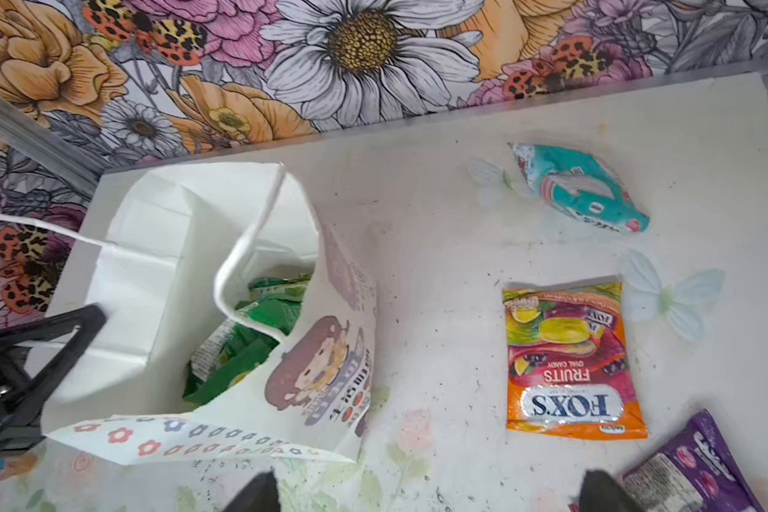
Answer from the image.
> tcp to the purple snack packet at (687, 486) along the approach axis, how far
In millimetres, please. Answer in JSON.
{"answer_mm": 175}
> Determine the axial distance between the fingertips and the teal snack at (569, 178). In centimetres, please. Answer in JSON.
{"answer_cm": 38.5}
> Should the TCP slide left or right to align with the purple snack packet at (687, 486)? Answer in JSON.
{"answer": "right"}
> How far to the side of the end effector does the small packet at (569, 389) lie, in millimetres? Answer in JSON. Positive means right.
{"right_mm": 147}
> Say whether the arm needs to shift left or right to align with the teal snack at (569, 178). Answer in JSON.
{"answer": "right"}
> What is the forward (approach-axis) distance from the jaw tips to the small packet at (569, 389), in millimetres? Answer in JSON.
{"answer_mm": 257}
